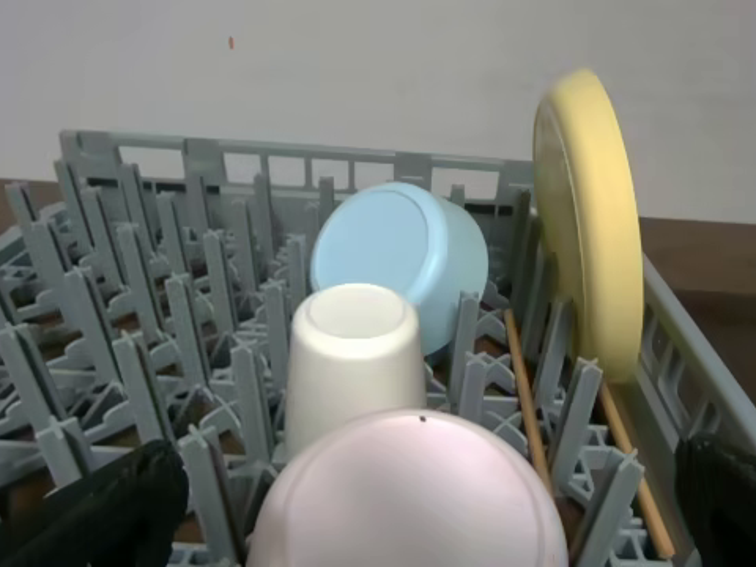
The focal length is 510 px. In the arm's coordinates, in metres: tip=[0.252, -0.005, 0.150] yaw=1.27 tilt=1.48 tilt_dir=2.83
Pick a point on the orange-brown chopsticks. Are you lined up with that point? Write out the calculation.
Orange-brown chopsticks: pixel (523, 394)
Spot straight below the gripper: below the picture
Gap right in the picture ≈ 0.079 m
Gap up in the picture ≈ 0.181 m
Picture right, in the arm's axes = (cos(yaw), sin(yaw)) = (cos(1.27), sin(1.27)) = (0.296, 0.955)
Picture up, in the arm's axes = (-sin(yaw), cos(yaw)) = (-0.955, 0.296)
Move = gap right · picture right + gap up · picture up = 0.079 · (0.296, 0.955) + 0.181 · (-0.955, 0.296) = (-0.149, 0.129) m
New position = tip + move = (0.252, -0.005) + (-0.149, 0.129) = (0.103, 0.124) m
Distance to move = √((-0.149)² + 0.129²) = 0.197 m
Lined up (within 0.02 m)? 0.197 ≥ 0.02, so no
